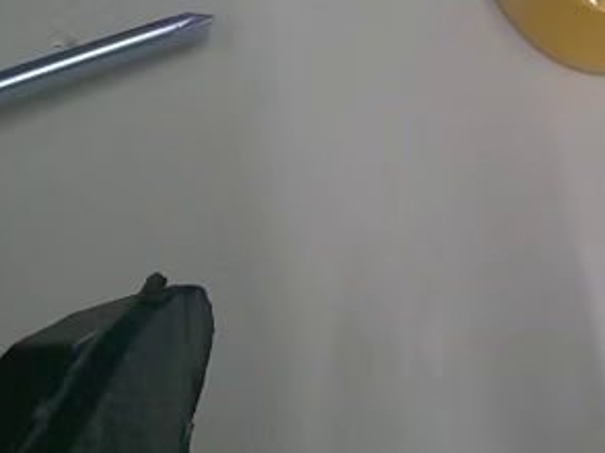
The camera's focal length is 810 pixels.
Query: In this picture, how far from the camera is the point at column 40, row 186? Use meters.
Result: 0.134
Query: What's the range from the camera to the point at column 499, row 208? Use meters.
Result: 0.139
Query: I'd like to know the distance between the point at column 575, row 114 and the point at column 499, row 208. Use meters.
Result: 0.026
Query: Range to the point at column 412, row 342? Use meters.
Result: 0.130
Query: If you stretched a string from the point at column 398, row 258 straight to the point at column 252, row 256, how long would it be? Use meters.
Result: 0.024
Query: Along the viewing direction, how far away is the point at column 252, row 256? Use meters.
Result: 0.133
